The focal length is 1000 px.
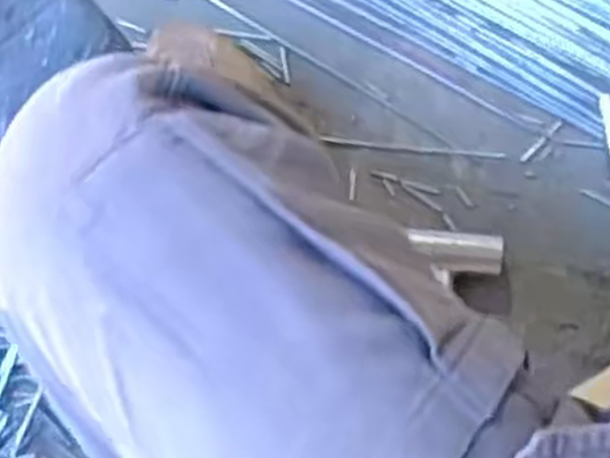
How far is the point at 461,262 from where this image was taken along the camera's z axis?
795 mm

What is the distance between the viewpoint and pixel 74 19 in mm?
459

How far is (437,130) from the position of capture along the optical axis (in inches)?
33.92

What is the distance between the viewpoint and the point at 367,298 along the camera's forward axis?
326mm

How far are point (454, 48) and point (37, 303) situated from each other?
0.614m

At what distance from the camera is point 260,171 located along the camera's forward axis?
34.2cm

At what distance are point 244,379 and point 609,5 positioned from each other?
67.8cm

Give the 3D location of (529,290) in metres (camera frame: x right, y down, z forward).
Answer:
(0.190, 0.052, 0.828)

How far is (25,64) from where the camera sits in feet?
1.488

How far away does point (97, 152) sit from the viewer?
0.336m

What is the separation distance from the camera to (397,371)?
32.1cm

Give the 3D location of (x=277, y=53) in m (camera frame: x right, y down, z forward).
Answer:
(-0.024, -0.156, 0.889)

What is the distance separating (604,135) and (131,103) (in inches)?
23.46

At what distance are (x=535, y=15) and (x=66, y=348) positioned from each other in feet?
2.165

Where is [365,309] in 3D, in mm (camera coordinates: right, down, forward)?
(20, 26, 324)

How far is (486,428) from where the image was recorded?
324mm
